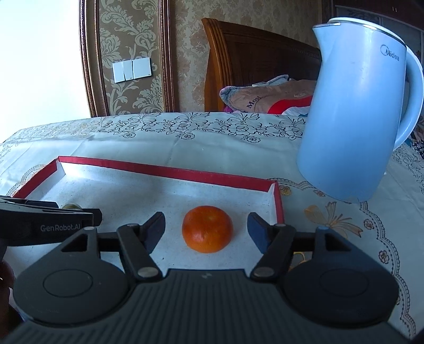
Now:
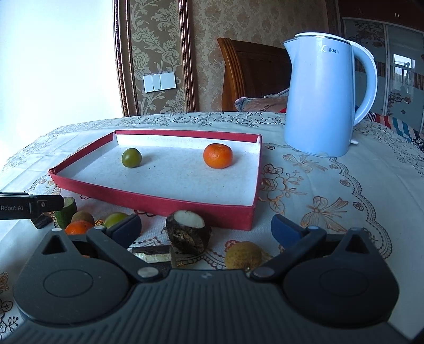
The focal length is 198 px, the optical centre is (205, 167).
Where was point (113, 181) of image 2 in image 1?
hidden
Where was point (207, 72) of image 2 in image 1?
[189, 57]
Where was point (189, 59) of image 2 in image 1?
[167, 42]
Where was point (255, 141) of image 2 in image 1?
[266, 190]
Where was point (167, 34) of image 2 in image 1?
[143, 12]
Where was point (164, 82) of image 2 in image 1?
[137, 70]
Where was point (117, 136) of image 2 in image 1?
[62, 164]
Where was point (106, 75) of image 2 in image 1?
[69, 65]
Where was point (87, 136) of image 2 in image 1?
[37, 152]
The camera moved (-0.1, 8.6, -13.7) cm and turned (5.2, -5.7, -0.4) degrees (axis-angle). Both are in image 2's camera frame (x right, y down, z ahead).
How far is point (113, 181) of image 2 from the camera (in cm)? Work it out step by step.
Match in image 1: hidden, so can't triangulate
Depth by eye ≈ 28.3 cm
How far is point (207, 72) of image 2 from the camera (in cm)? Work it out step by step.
Match in image 1: (189, 57)
Lens distortion: too large to triangulate
Depth by eye ≈ 111.9 cm
